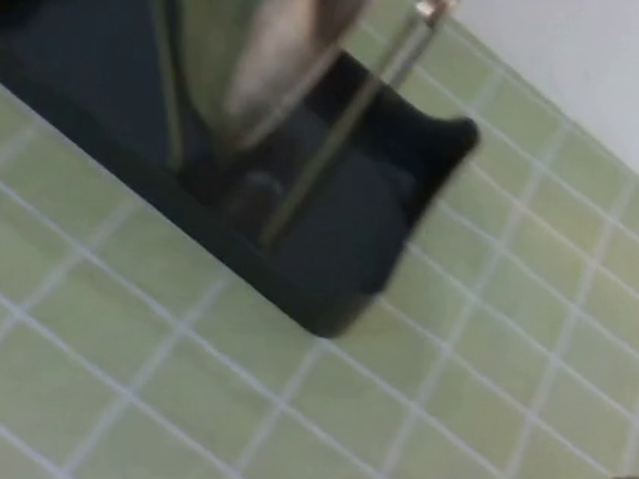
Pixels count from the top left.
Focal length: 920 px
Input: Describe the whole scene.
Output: A dark, open tray-like object that looks like a dustpan rests on a green tiled surface with pale grout lines. Blurry greenish and pale shapes, along with a thin rod, reach over it from the top of the picture. A plain white surface is visible in the upper right corner.
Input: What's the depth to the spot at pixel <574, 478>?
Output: 41.7 centimetres.
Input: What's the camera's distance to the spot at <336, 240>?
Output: 43.5 centimetres.
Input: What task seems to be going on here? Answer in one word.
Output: Sweeping
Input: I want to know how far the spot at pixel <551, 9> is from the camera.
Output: 53.4 centimetres.
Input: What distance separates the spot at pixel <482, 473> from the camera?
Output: 39.7 centimetres.
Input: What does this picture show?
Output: It shows a dark, tray-like object resembling a dustpan on green tiles, with blurry greenish and pale shapes and a thin rod over it.
